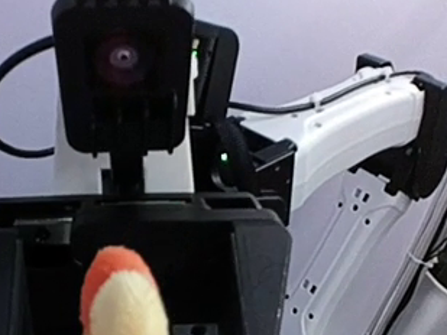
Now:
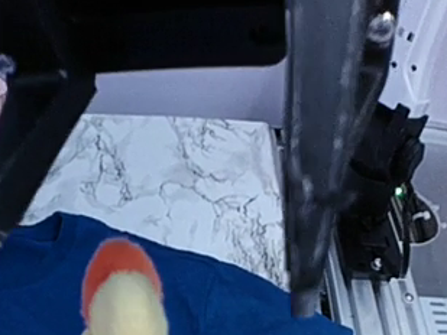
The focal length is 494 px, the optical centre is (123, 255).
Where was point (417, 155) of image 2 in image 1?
out of view
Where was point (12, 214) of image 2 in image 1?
moved
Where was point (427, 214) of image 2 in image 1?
out of view
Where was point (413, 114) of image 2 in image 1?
out of view
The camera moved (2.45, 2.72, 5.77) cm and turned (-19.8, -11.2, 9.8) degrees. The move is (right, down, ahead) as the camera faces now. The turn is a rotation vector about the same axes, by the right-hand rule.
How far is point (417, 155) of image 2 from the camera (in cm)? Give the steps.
Same point in image 1: out of view, so can't triangulate
Depth ~ 39.2 cm
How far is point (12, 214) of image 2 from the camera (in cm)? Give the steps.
Same point in image 1: it moved, so can't triangulate
Depth ~ 9.0 cm
